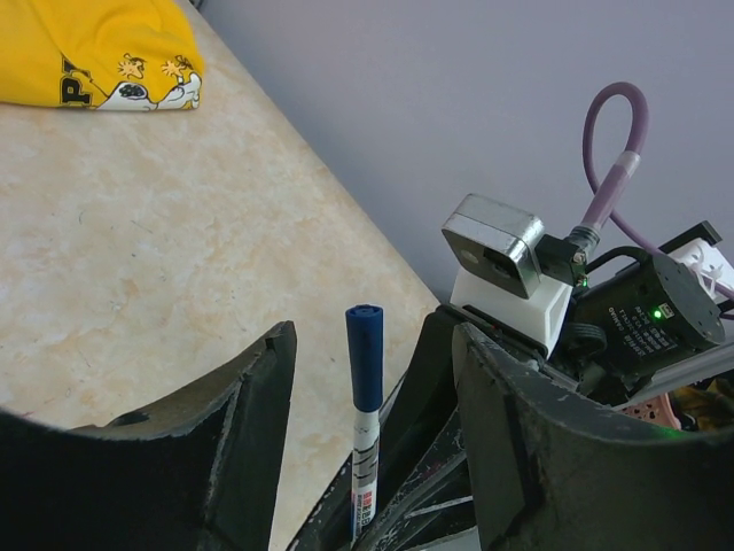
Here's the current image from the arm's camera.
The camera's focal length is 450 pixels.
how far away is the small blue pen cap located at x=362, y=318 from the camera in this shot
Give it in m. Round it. The small blue pen cap located at x=362, y=318 sits about 0.14 m away.
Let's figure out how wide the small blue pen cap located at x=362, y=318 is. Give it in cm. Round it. Something like 1 cm.
